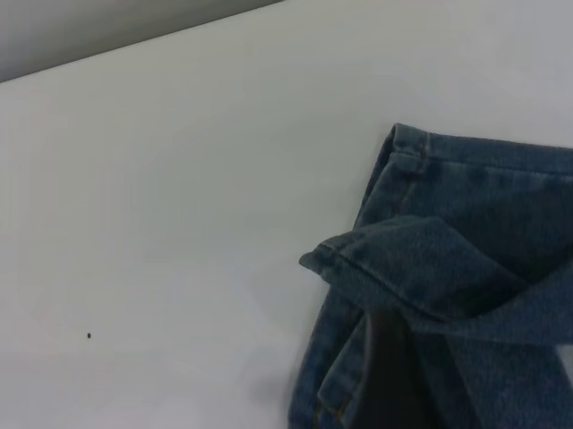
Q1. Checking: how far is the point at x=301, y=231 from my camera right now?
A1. 31.4 cm

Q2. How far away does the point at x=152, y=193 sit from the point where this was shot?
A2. 33.6 cm

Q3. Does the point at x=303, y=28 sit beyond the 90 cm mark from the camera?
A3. No

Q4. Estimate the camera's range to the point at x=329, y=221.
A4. 31.3 cm

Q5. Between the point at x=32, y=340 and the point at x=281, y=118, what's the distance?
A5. 19.5 cm

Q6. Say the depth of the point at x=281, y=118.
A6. 33.8 cm

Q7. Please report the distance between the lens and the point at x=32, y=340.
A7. 31.8 cm

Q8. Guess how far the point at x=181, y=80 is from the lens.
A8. 35.8 cm

